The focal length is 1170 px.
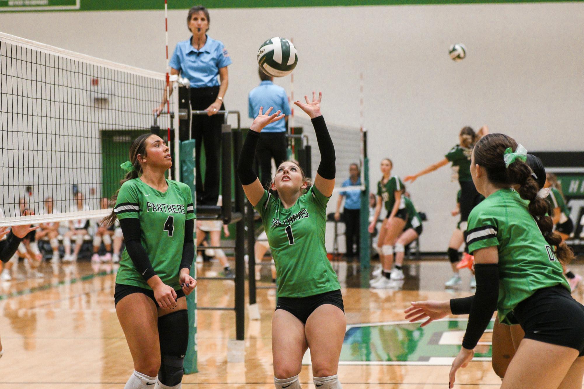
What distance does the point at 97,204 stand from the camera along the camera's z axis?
2162cm

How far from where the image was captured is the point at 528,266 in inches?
167

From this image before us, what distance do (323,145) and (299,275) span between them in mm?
661

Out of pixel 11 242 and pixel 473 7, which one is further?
pixel 473 7

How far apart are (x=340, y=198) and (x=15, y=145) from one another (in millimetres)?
6310

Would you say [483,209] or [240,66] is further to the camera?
[240,66]

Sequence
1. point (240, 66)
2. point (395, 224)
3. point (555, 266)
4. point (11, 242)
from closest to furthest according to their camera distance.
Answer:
point (555, 266) < point (11, 242) < point (395, 224) < point (240, 66)

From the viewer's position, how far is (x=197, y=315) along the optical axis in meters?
13.6

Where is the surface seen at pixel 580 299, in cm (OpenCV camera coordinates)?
(344, 125, 1389)

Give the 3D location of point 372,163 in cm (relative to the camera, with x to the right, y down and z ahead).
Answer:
(168, -64, 2439)

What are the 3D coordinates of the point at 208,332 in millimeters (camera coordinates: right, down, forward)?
(-839, 1387, 11680)

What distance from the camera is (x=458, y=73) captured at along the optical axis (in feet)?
78.2

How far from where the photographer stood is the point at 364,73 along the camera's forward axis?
24.4m

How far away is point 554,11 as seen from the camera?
2325cm

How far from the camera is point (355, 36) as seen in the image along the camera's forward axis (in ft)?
79.7

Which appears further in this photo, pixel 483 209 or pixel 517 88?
pixel 517 88

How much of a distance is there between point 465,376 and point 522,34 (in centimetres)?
1604

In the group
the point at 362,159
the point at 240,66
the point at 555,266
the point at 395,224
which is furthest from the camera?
the point at 240,66

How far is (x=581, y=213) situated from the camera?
21.7 meters

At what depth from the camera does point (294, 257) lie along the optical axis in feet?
19.0

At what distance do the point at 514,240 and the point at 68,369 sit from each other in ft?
18.9

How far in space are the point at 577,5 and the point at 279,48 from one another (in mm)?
16686

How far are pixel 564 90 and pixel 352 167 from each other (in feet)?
16.4
